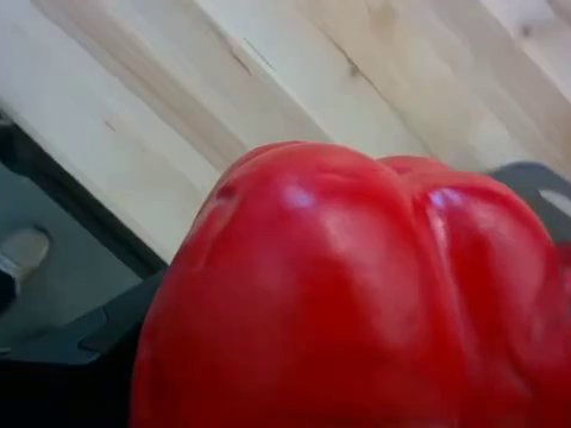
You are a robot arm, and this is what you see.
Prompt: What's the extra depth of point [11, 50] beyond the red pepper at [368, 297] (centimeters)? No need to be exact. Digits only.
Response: 20

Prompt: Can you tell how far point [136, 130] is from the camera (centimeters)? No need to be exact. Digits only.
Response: 27

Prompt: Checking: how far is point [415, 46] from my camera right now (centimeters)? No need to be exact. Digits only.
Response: 26

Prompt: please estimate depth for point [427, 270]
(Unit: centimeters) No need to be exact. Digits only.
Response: 6

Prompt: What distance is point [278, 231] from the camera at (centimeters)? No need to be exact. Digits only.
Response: 6

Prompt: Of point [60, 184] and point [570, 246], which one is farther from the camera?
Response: point [60, 184]

